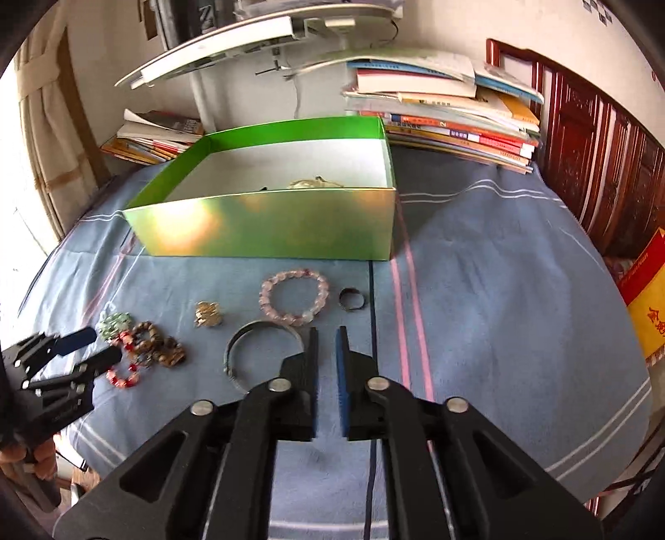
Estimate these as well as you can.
point x=191, y=396 distance from viewpoint	0.149 m
farther from camera (point x=512, y=386 vs the open green box seen at x=266, y=227)	the open green box seen at x=266, y=227
which farther the gold trinket seen at x=209, y=315 or point x=380, y=64	point x=380, y=64
straight-line distance the open green box seen at x=266, y=227 to point x=136, y=121	0.516 m
distant one of point x=456, y=196, point x=325, y=317	point x=456, y=196
far object point x=314, y=377 vs point x=136, y=121	point x=136, y=121
estimated 3D distance, point x=380, y=64 to the gold trinket seen at x=209, y=315	0.355 m
